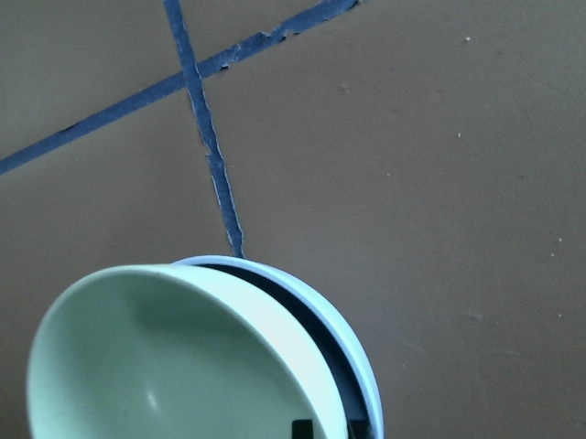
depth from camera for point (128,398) roughly 0.192m
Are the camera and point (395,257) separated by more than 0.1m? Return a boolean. true
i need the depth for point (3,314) roughly 0.299m
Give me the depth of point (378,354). roughly 0.212m
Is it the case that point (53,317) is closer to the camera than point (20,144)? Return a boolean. true
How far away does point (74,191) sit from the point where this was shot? roughly 0.275m
